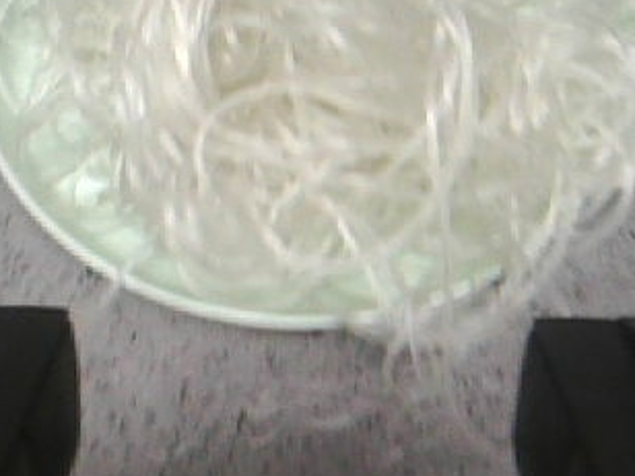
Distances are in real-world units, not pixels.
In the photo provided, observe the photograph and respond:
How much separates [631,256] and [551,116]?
42 mm

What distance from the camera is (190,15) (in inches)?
8.91

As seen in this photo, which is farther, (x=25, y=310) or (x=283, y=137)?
(x=283, y=137)

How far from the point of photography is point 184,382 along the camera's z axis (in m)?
0.252

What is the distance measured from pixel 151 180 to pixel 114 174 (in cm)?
2.5

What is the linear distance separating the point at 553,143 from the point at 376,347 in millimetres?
69

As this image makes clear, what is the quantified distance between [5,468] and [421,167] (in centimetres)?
16.0

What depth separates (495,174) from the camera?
24.4 cm

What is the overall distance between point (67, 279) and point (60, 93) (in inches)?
2.11

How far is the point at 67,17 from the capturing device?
0.935 ft

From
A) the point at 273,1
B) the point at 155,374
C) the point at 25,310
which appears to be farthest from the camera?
the point at 155,374

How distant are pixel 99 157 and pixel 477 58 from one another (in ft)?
0.340

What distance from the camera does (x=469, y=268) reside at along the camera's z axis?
242 millimetres

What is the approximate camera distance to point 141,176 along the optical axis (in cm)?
24.6

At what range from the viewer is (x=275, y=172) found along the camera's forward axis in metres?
0.232

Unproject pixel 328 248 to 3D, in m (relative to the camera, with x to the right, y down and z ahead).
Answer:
(0.003, 0.002, 0.237)

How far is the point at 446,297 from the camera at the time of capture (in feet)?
0.786

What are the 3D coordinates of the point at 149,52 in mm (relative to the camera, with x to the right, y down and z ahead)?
(-40, -44, 234)

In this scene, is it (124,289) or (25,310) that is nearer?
(25,310)

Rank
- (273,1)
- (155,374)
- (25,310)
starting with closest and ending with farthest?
(25,310) → (273,1) → (155,374)

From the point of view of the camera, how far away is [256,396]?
25.0 centimetres

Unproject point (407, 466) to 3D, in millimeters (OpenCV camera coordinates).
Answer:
(21, 53, 243)

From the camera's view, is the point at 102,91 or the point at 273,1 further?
the point at 102,91
